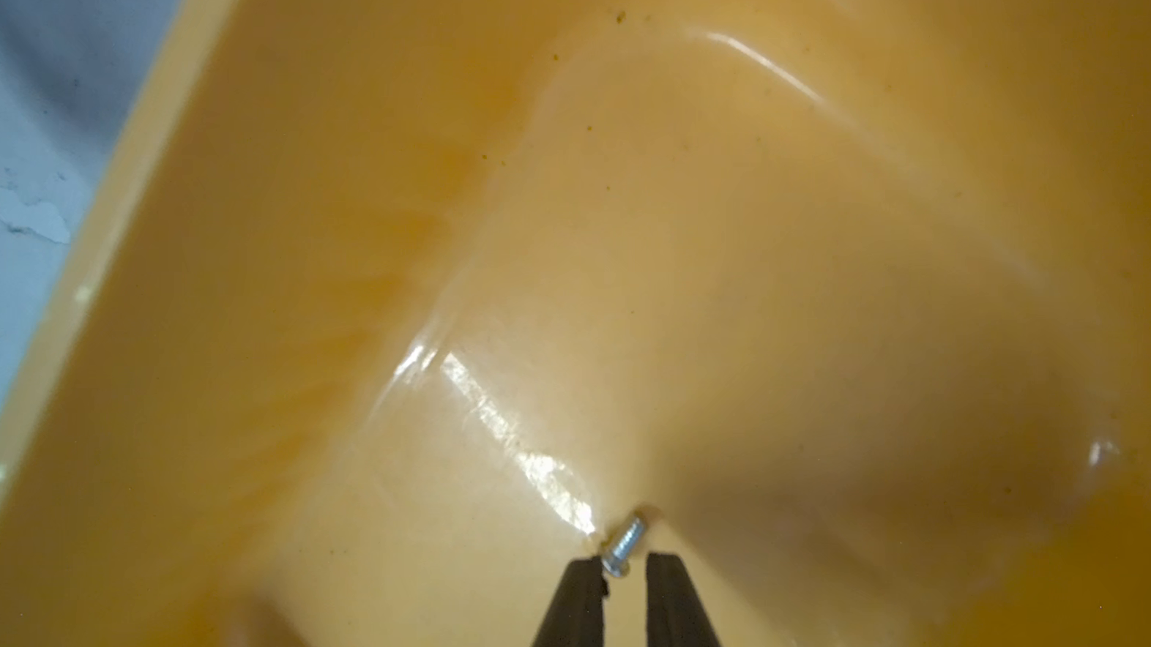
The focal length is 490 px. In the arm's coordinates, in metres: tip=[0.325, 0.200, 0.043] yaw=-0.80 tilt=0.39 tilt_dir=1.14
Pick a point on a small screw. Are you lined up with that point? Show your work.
Small screw: at (624, 540)
Spot straight below the gripper: (639, 509)
Error right in the picture ~ -0.003 m
Error up in the picture ~ -0.006 m
Picture right, in the arm's axes = (cos(yaw), sin(yaw)) = (cos(-0.80), sin(-0.80)) = (0.697, -0.717)
Picture up, in the arm's axes = (-sin(yaw), cos(yaw)) = (0.717, 0.697)
Move = error right * picture right + error up * picture up = -0.003 * (0.697, -0.717) + (-0.006) * (0.717, 0.697) = (-0.006, -0.002) m
Target = tip + move = (0.325, 0.200) + (-0.006, -0.002) = (0.319, 0.198) m
Length of the move = sqrt((-0.006)**2 + (-0.002)**2) = 0.006 m
Lined up (within 0.02 m)? 0.006 < 0.02, so yes
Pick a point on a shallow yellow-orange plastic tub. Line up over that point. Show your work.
Shallow yellow-orange plastic tub: at (796, 211)
Spot straight below the gripper: (639, 509)
Error right in the picture ~ 0.034 m
Error up in the picture ~ 0.068 m
Picture right, in the arm's axes = (cos(yaw), sin(yaw)) = (cos(-0.80), sin(-0.80)) = (0.697, -0.717)
Picture up, in the arm's axes = (-sin(yaw), cos(yaw)) = (0.717, 0.697)
Move = error right * picture right + error up * picture up = 0.034 * (0.697, -0.717) + 0.068 * (0.717, 0.697) = (0.072, 0.023) m
Target = tip + move = (0.325, 0.200) + (0.072, 0.023) = (0.397, 0.223) m
Length of the move = sqrt(0.072**2 + 0.023**2) = 0.076 m
Lined up already (within 0.02 m)? 0.076 >= 0.02, so no
